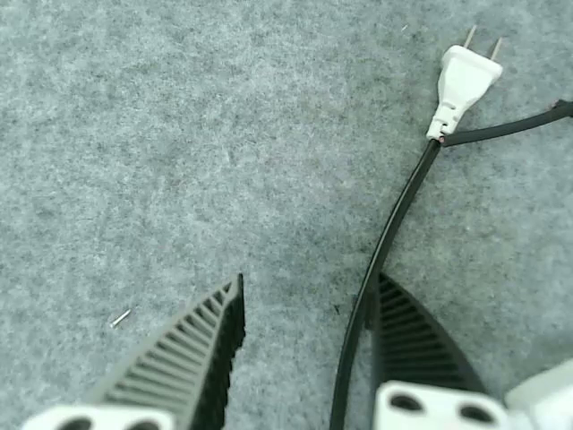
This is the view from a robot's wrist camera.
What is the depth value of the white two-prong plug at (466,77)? 0.17m or so.
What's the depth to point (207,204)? Looks like 0.17m.
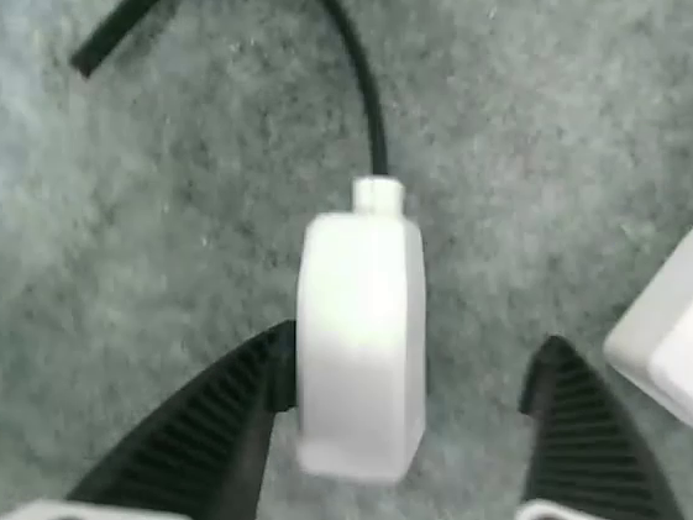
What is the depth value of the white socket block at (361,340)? 0.11m or so.
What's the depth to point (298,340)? Looks like 0.12m.
